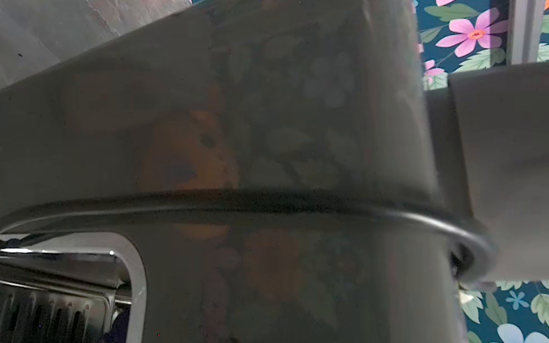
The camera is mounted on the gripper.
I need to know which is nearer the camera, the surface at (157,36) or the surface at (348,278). The surface at (348,278).
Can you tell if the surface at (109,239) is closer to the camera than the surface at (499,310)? Yes.
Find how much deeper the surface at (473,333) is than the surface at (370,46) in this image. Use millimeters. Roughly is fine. 711 millimeters.
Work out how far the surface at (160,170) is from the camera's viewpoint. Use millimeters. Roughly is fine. 130 millimeters.
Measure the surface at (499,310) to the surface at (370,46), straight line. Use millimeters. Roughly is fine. 837 millimeters.
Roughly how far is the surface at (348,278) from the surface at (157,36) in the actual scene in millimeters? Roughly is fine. 113 millimeters.
